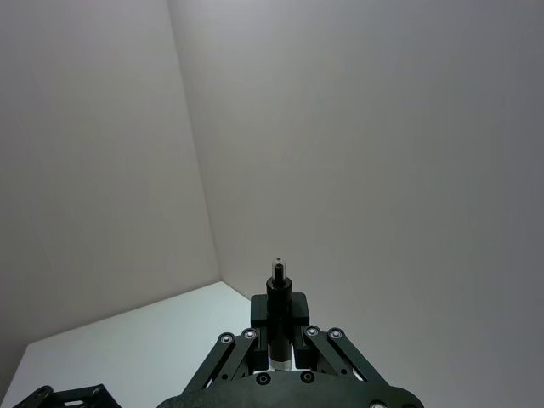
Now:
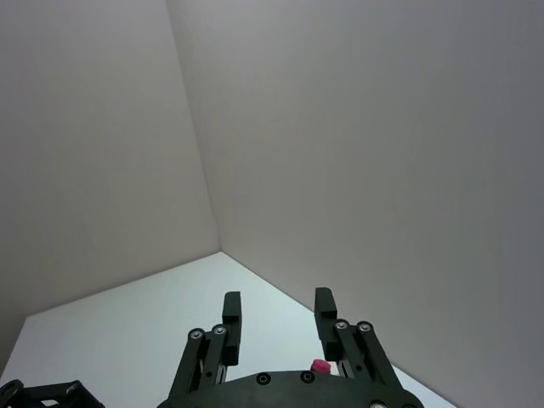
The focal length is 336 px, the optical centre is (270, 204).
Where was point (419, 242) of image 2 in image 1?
[405, 274]
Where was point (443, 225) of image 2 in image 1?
[425, 259]
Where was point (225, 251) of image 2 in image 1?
[226, 281]
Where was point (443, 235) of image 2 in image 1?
[426, 268]
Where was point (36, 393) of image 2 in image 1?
[64, 396]
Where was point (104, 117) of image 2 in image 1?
[115, 152]
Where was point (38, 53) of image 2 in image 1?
[59, 93]
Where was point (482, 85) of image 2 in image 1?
[451, 138]
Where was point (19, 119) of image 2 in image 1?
[36, 153]
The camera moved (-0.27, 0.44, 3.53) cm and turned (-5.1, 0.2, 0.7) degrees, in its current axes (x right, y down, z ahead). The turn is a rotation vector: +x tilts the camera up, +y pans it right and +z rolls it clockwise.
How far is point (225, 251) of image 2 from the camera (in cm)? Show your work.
Same point in image 1: (226, 281)
Lens distortion: small
Corrected for the turn = (226, 281) rotated by (5.1, -0.2, -0.7) degrees = (226, 251)
Parallax in x = 226 - 225 = 1 px, too small to triangulate
Depth by eye: about 91.7 cm
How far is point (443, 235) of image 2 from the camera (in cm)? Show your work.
Same point in image 1: (426, 268)
Lens distortion: small
Corrected for the turn = (426, 268) rotated by (5.1, -0.2, -0.7) degrees = (423, 236)
Parallax in x = 423 - 443 = -20 px
Pixels from centre = 423 - 270 = 153 px
Depth = (focal length * move right - pixels from centre * move ahead) / parallax = (336 * (-0.27) - 153 * 3.53) / (-20) = (-90.72 - 540.09) / (-20) = -630.81 / (-20) = 31.5 cm
